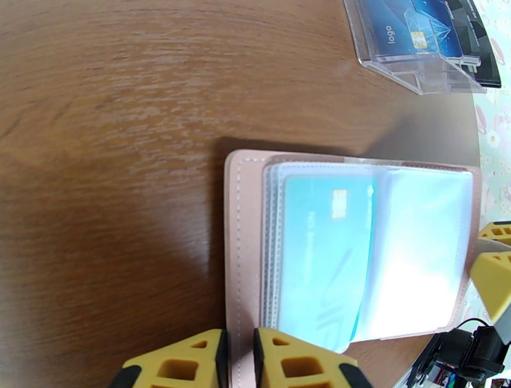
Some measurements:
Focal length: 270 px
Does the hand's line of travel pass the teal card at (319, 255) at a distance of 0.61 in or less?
Nope.

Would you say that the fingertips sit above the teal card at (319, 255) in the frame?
Nope.

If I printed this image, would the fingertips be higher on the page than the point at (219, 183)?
Nope.

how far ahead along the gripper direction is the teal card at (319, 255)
About 1.7 cm, forward only.

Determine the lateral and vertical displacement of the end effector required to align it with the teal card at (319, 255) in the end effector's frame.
Move the gripper 2.5 cm right and 2.3 cm up.

